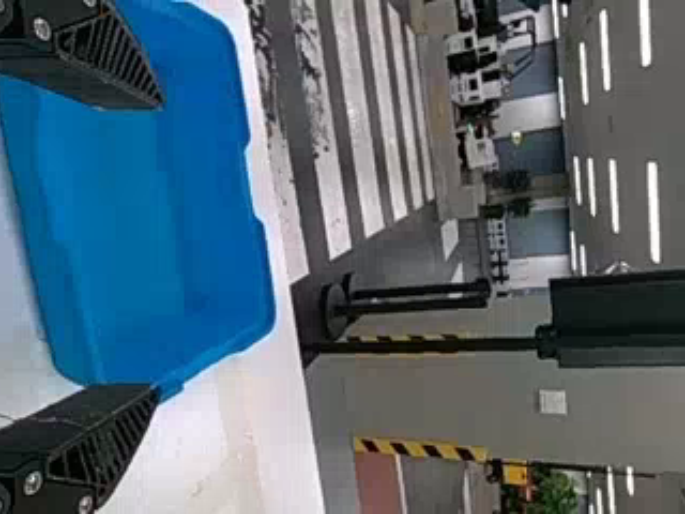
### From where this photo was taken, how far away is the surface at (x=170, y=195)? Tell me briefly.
Maybe 0.48 m.

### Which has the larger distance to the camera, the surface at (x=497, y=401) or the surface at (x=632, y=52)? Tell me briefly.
Looks like the surface at (x=632, y=52).

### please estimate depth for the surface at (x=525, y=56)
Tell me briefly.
10.35 m from the camera.

